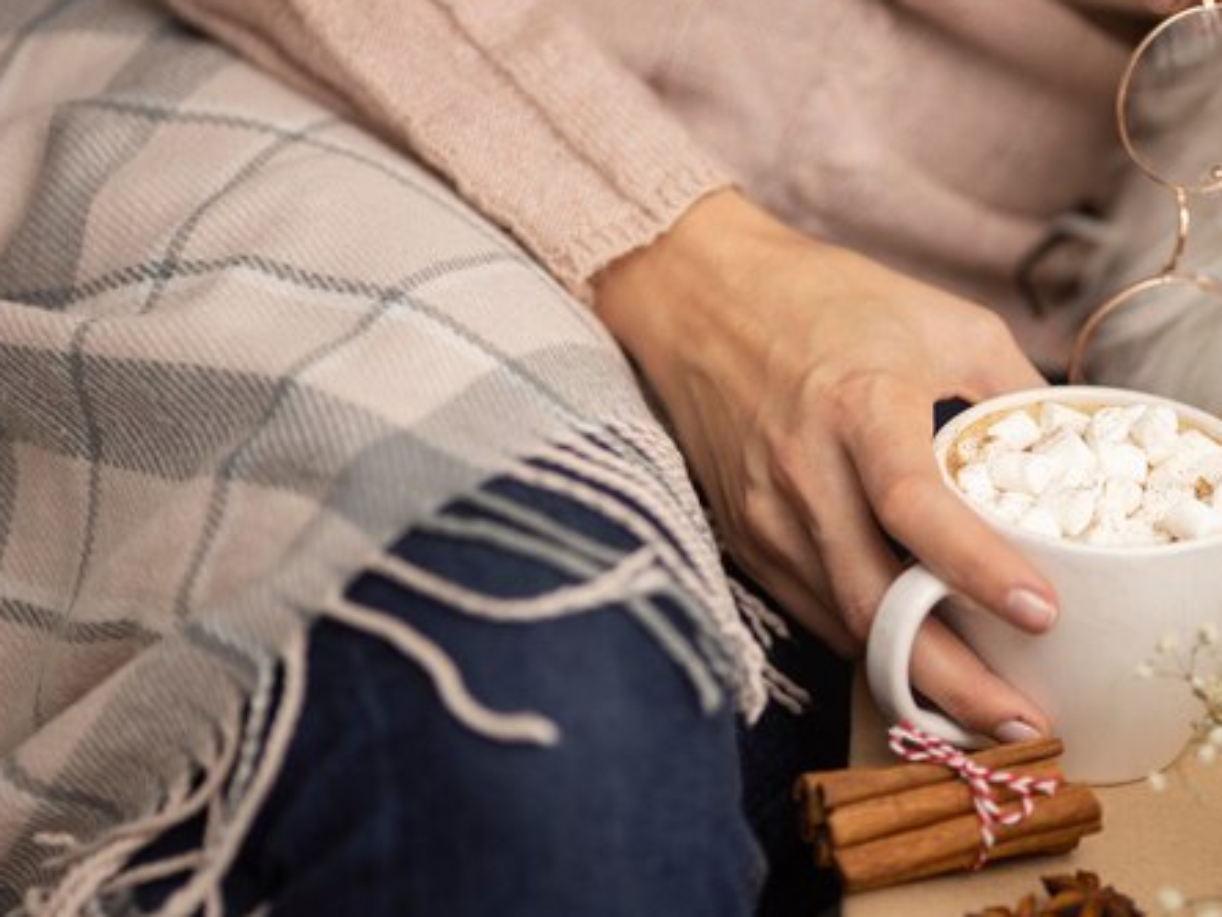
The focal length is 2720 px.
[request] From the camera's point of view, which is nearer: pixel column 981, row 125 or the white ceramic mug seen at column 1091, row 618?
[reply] The white ceramic mug seen at column 1091, row 618 is closer to the camera.
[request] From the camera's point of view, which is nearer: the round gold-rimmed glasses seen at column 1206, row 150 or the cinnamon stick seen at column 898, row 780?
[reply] The cinnamon stick is closer to the camera.
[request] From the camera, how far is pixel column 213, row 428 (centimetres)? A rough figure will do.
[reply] It's roughly 68 cm from the lens.
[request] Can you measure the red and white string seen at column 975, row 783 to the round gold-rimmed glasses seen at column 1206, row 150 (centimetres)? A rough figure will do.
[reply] Estimated: 24 cm.
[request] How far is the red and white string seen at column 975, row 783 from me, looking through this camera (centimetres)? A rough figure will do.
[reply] 68 cm, roughly.
